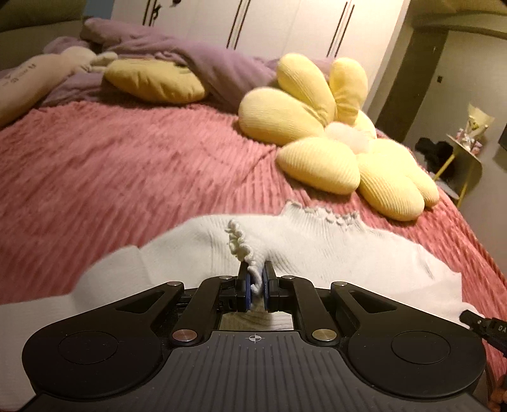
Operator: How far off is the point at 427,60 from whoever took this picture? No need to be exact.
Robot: Estimated at 2107 millimetres.
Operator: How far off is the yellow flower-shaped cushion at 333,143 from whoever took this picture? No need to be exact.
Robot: The yellow flower-shaped cushion at 333,143 sits about 416 millimetres away.
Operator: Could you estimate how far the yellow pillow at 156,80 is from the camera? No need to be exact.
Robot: Looks like 469 millimetres.
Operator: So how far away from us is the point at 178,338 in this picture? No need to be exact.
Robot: It's roughly 58 millimetres from the lens.
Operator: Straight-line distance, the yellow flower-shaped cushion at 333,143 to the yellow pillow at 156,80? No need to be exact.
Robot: That's roughly 426 millimetres.
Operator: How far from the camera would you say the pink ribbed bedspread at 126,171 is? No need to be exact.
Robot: 294 millimetres or so.
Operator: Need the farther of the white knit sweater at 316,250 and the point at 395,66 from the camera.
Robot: The point at 395,66 is further away.
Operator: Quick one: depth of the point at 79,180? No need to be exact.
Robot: About 255 millimetres.
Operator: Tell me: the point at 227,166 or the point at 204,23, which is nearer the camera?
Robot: Looks like the point at 227,166.
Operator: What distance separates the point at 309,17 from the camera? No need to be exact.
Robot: About 1389 millimetres from the camera.
